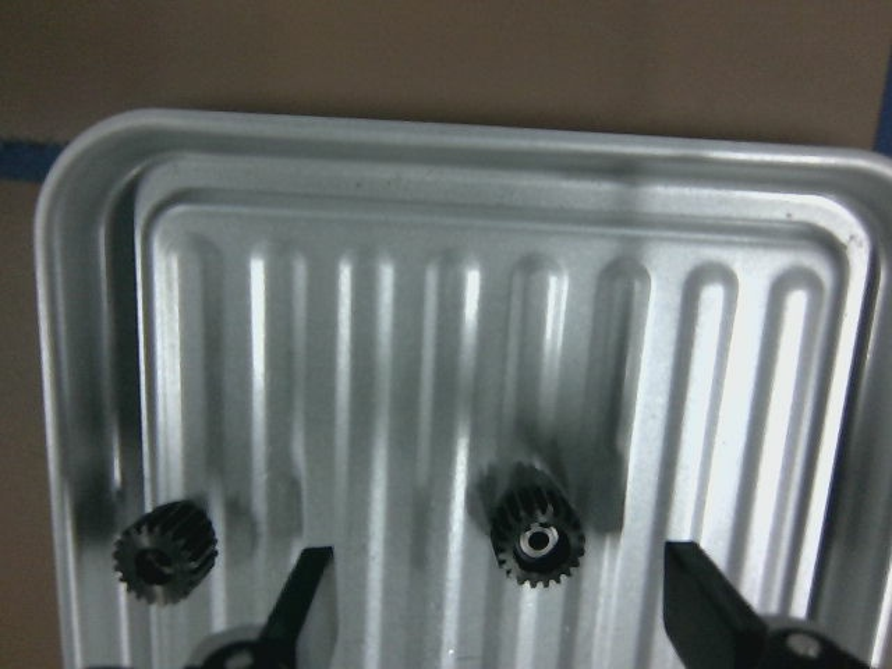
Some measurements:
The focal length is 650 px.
Q1. How far left or right should I steer the arm to line up with the ribbed silver tray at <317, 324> in cm? Use signs: + is left.
A1. 4.3

Q2. how far from the small black bearing gear at <165, 551> are the gripper tips right now
Measure in cm.
A2. 7.8

Q3. What's the tool-frame vertical offset between the gripper's line and the ribbed silver tray in cm? Use signs: + is up.
A3. 6.1

